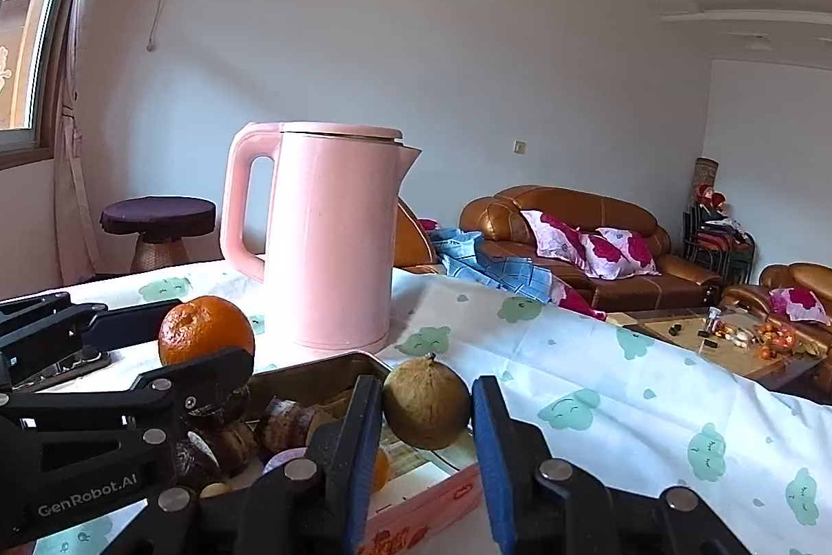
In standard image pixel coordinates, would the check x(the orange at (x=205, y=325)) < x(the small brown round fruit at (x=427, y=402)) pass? yes
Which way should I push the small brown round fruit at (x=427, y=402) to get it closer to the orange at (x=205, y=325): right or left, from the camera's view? left
